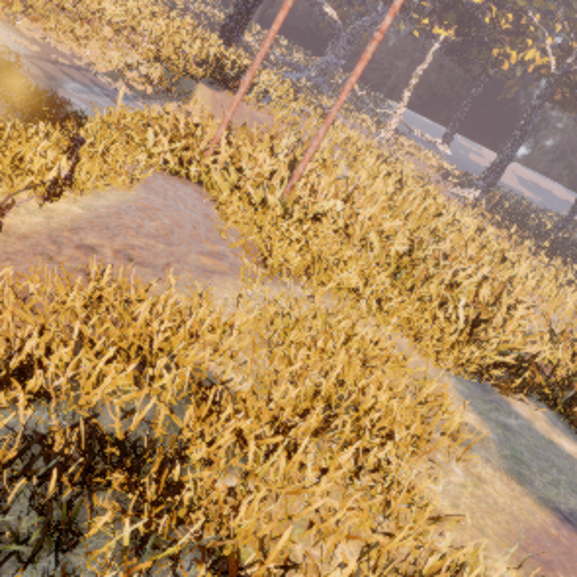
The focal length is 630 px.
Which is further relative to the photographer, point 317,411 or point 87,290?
point 87,290

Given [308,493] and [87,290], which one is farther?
[87,290]

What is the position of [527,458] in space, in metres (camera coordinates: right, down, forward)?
(3.32, 2.37, 8.22)

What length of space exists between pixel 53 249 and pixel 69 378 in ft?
9.54

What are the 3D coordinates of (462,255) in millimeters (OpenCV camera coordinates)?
(5072, -911, 17640)

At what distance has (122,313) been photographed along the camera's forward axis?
21.3 feet

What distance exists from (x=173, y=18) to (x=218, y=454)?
31.5m

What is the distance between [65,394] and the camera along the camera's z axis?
549 centimetres

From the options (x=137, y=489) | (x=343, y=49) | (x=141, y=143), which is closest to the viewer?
(x=137, y=489)

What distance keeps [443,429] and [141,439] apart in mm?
4156

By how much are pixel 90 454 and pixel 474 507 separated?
3.90 metres

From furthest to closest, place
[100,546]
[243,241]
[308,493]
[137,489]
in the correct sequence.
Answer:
[243,241], [308,493], [137,489], [100,546]

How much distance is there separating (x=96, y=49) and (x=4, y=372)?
22.6 meters

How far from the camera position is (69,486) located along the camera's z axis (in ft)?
14.5

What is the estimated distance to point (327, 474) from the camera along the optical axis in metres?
5.16

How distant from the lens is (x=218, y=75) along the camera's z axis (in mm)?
26781

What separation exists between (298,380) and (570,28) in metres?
57.5

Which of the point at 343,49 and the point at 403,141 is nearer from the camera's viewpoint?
the point at 403,141

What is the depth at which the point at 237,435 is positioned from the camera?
5208 mm

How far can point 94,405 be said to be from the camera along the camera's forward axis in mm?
5023

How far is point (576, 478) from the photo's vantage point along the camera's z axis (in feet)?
28.1

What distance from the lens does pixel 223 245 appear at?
1017 centimetres

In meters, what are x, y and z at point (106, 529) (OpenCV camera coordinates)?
(-1.12, 1.53, 4.00)
